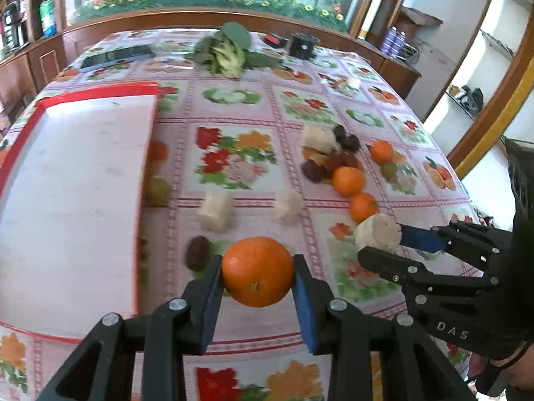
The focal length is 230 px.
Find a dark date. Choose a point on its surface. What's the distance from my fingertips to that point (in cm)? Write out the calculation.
Where the fingertips would meet: pixel (256, 261), depth ≈ 13.1 cm
Dark date: pixel (198, 250), depth ≈ 15.9 cm
Ahead = object depth - fingertip depth = 15.9 - 13.1 = 2.8 cm
Right of the fingertips ≈ -4.2 cm
Down from the fingertips ≈ 0.0 cm
Distance = √(ahead² + right² + down²) = √(2.8² + (-4.2)² + 0.0²) = 5.0 cm
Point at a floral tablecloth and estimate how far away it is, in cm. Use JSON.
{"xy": [244, 120], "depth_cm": 28.1}
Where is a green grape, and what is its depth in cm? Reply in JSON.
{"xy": [158, 189], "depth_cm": 18.0}
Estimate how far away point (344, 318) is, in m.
0.07
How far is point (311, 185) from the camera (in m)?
0.24
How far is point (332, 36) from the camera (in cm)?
107.3
